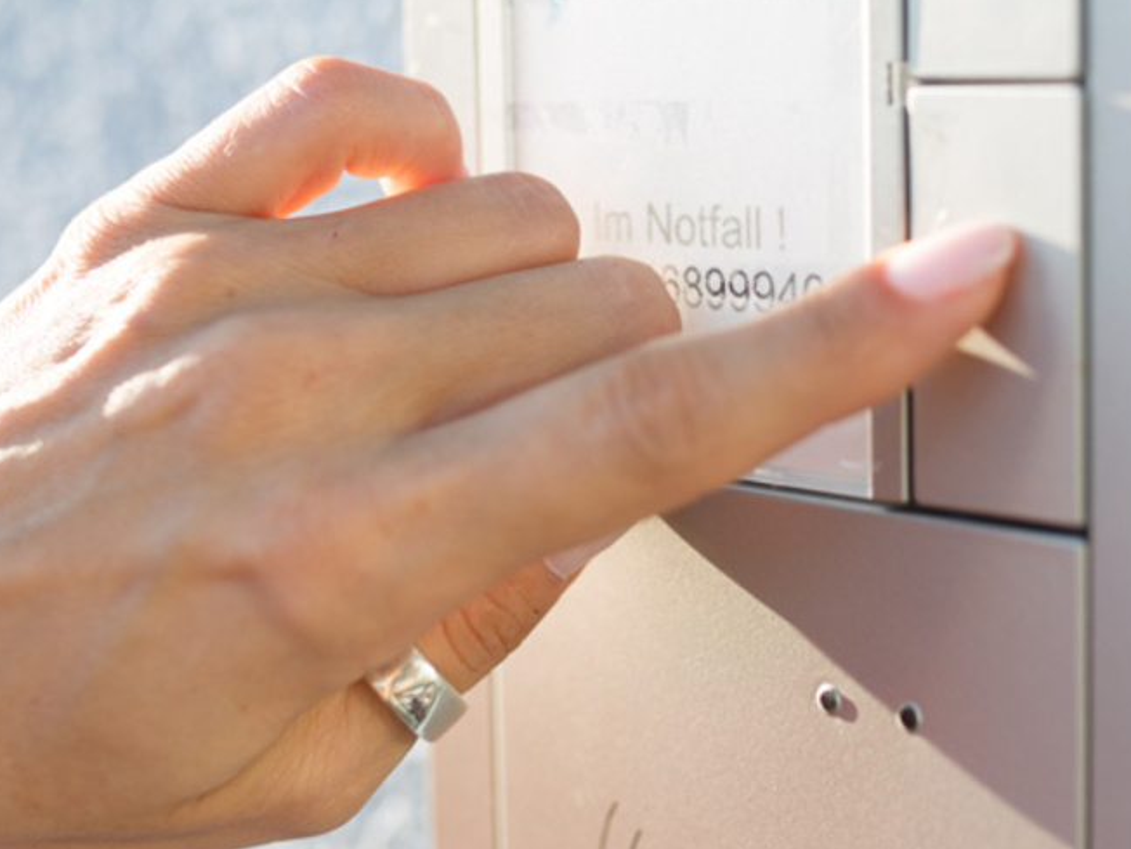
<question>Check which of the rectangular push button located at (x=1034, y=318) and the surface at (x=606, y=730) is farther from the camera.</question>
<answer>The surface at (x=606, y=730)</answer>
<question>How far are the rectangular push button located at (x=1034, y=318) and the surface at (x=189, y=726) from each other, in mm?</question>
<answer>109 millimeters</answer>
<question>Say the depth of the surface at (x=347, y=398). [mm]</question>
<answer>258 millimeters</answer>
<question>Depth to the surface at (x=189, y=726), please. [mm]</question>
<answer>254 millimeters</answer>
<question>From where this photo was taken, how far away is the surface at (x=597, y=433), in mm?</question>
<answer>241 millimeters</answer>
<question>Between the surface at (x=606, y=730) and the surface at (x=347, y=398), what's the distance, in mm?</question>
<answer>60 millimeters</answer>
